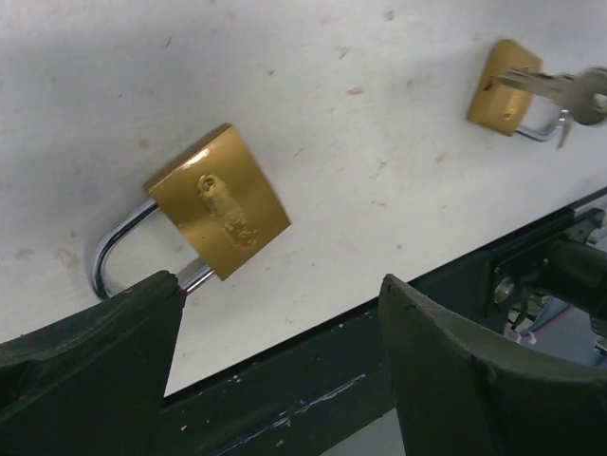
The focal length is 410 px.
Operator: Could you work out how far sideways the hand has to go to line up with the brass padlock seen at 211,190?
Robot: left: 3 centimetres
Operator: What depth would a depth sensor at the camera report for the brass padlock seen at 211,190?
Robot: 20 centimetres
